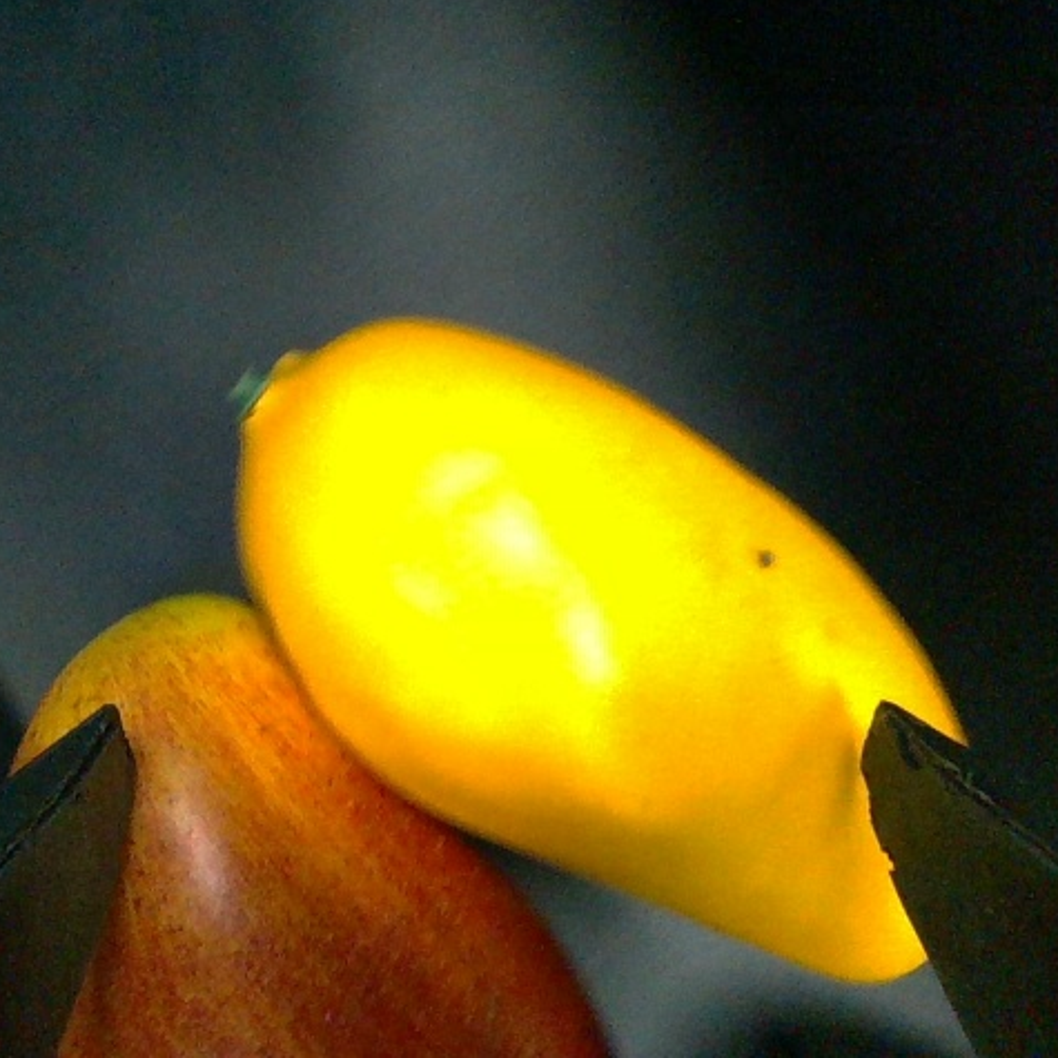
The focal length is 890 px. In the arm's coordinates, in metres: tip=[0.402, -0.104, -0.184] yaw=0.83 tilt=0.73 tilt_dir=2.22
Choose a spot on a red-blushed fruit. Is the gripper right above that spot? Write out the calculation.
Red-blushed fruit: pixel (275, 880)
Spot straight below the gripper: (477, 733)
Gap right in the picture ≈ -0.023 m
Gap up in the picture ≈ -0.015 m
Picture right, in the arm's axes = (cos(yaw), sin(yaw)) = (cos(0.83), sin(0.83)) = (0.675, 0.738)
Picture up, in the arm's axes = (-sin(yaw), cos(yaw)) = (-0.738, 0.675)
Move = gap right × picture right + gap up × picture up = -0.023 × (0.675, 0.738) + (-0.015) × (-0.738, 0.675) = (-0.004, -0.027) m
Goal = tip + move = (0.402, -0.104) + (-0.004, -0.027) = (0.398, -0.131) m
Distance to move = √((-0.004)² + (-0.027)²) = 0.027 m
Lined up (within 0.02 m)? 0.027 ≥ 0.02, so no
